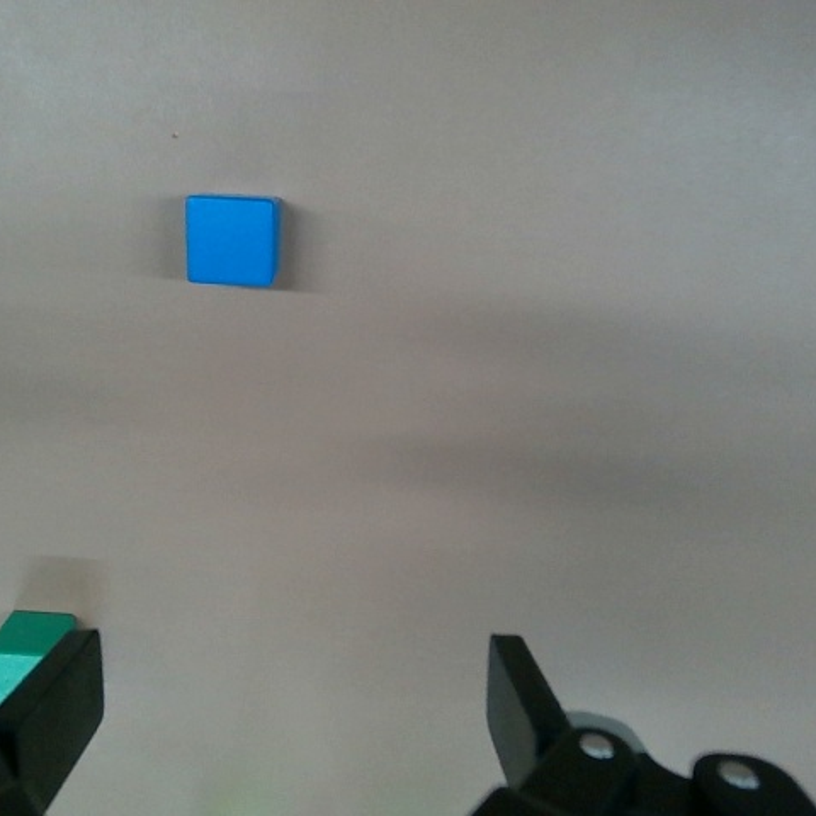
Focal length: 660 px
### After turning the picture upside down, would the green cube located at (26, 636) end up nearer the bottom edge than the blue block located at (233, 230)?
A) no
B) yes
A

### If a cover slid in from the right edge of the image, would the blue block located at (233, 230) be hidden before or after the green cube located at (26, 636)?
A) before
B) after
A

### Should I advise someone starting from the green cube located at (26, 636) to search to the left in the image for the blue block located at (233, 230)?
A) no
B) yes
A

